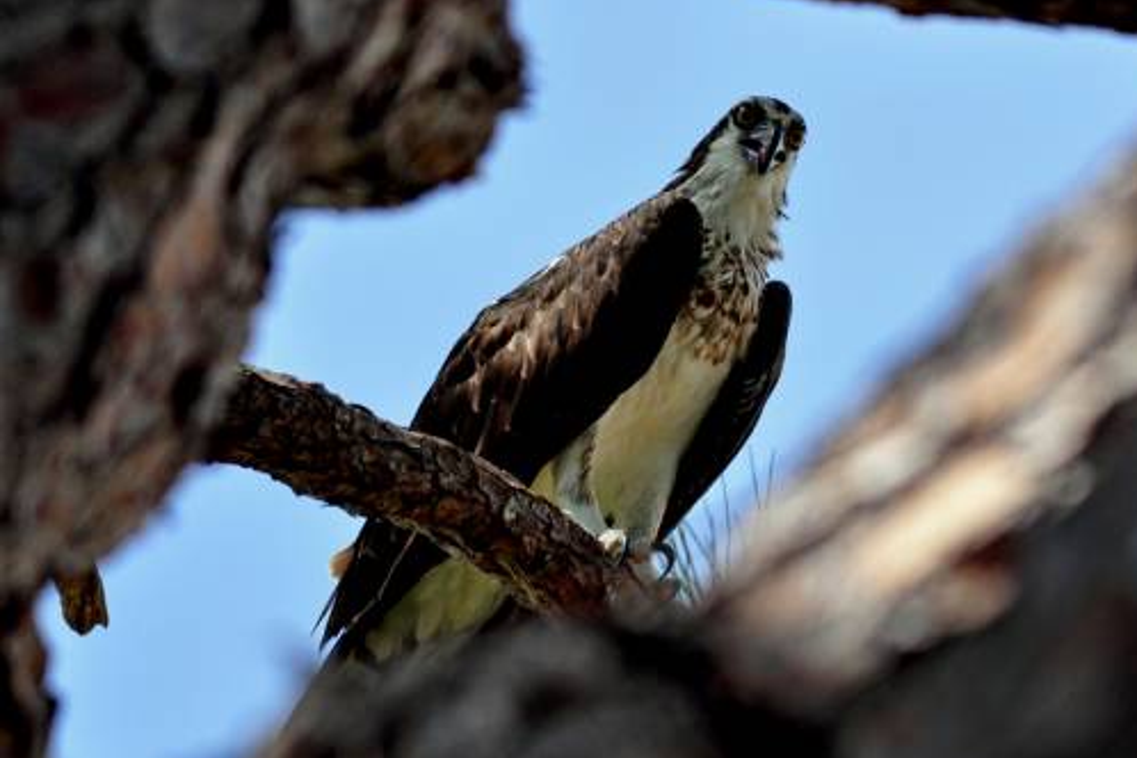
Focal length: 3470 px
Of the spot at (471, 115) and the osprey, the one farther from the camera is the osprey.
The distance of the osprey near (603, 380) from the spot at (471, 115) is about 4.2 ft.
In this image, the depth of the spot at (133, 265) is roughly 4.3 ft.
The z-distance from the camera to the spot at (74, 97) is 4.2 ft.
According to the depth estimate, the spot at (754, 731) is 4.0 ft from the camera.
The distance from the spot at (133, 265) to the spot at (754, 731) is 1.0 ft.
